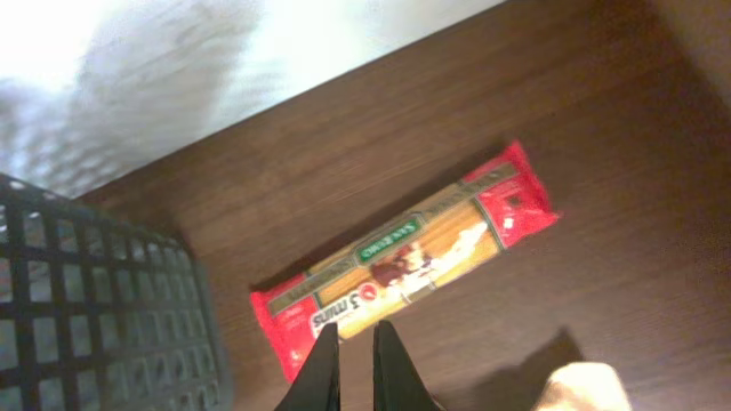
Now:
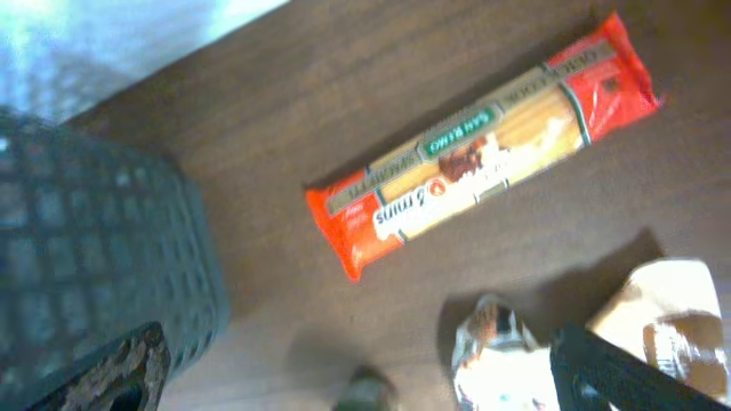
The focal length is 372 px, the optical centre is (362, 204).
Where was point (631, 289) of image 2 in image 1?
[551, 391]
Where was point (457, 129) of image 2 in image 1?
[387, 238]
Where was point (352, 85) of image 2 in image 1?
[298, 192]
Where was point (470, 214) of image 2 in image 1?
[403, 314]
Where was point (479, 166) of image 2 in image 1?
[406, 272]
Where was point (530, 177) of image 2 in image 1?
[457, 279]
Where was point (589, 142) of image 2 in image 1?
[504, 248]
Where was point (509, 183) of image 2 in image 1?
[436, 286]
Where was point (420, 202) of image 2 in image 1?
[354, 306]
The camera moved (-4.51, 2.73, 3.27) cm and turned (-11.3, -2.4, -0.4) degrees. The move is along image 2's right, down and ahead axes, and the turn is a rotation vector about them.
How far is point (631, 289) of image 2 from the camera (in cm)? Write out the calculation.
In image 1: (551, 391)
Lens distortion: small
With the camera's turn undone = (551, 391) rotated by (11.3, 2.4, 0.4) degrees = (555, 311)
Disparity in x = 555 - 631 = -76 px
Pixels from centre = 555 - 362 = 193 px
Depth = (focal length * move right - pixels from centre * move ahead) / disparity = (372 * (-4.51) - 193 * 3.27) / (-76) = (-1677.72 - 631.11) / (-76) = -2308.83 / (-76) = 30.4 cm
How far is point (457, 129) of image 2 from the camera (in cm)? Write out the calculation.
In image 1: (387, 238)
Lens distortion: small
With the camera's turn undone = (387, 238) rotated by (11.3, 2.4, 0.4) degrees = (403, 165)
Disparity in x = 403 - 457 = -54 px
Pixels from centre = 403 - 362 = 41 px
Depth = (focal length * move right - pixels from centre * move ahead) / disparity = (372 * (-4.51) - 41 * 3.27) / (-54) = (-1677.72 - 134.07) / (-54) = -1811.79 / (-54) = 33.6 cm
